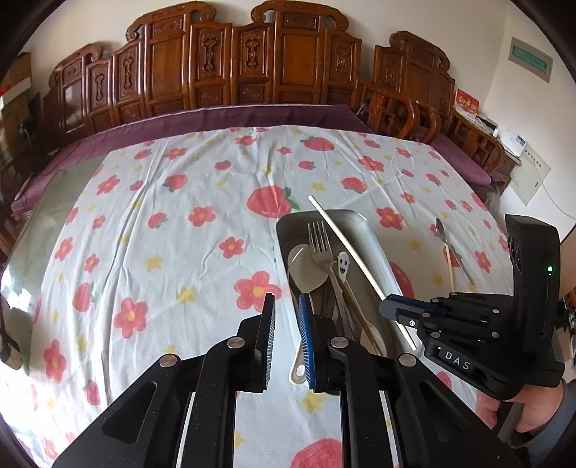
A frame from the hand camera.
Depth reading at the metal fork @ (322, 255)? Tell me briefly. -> That's 27.4 cm.
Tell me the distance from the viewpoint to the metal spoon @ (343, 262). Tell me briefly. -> Depth: 28.4 cm.
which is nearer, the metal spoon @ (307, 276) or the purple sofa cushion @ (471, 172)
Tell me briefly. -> The metal spoon is in front.
